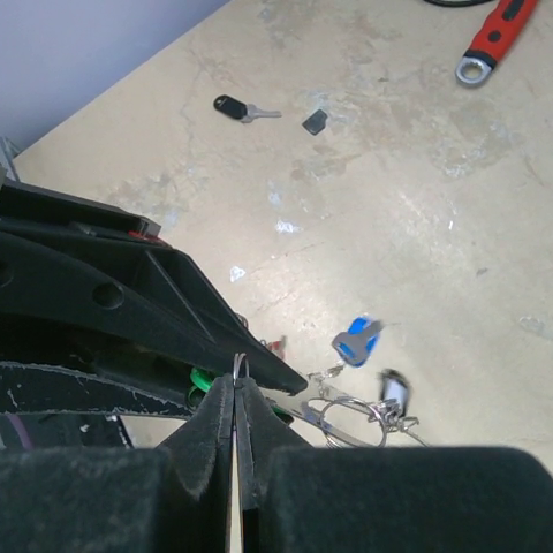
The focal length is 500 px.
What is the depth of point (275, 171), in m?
0.550
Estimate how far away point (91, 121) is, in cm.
66.0
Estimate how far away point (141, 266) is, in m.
0.185
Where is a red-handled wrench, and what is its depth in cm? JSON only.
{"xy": [506, 22], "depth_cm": 50.7}
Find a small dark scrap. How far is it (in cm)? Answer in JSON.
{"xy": [316, 123], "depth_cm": 55.3}
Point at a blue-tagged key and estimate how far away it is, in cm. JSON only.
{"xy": [353, 342], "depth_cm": 46.6}
